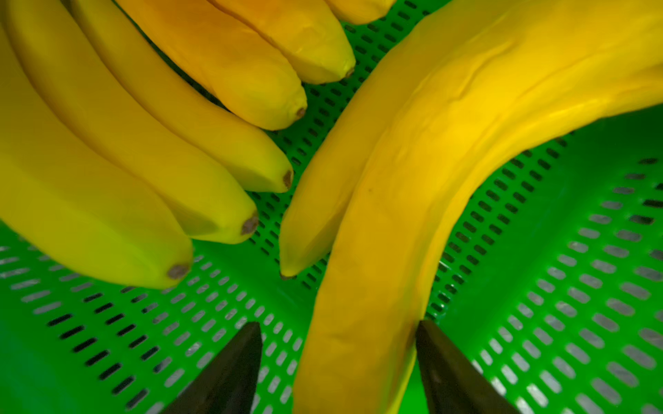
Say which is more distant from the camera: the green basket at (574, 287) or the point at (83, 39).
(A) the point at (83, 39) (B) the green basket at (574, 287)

(B) the green basket at (574, 287)

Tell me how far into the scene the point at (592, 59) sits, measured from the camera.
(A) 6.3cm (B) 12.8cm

(A) 6.3cm

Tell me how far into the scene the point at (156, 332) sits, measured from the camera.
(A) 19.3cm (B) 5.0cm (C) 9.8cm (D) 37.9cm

(C) 9.8cm

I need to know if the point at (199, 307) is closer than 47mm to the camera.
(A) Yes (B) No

(B) No

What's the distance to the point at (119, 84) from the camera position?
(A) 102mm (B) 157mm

(A) 102mm

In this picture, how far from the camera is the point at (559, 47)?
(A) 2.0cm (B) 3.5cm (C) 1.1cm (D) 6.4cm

(D) 6.4cm

